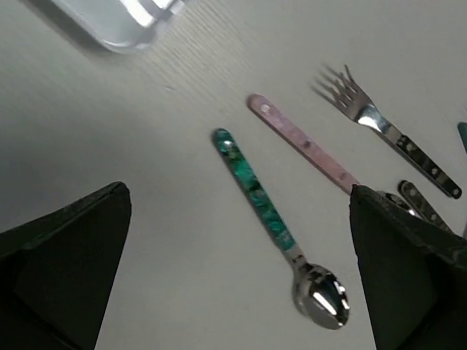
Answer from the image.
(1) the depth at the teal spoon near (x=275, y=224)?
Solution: Around 30.9 centimeters.
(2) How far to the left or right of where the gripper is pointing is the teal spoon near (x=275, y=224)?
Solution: From here, 2.3 centimeters to the right.
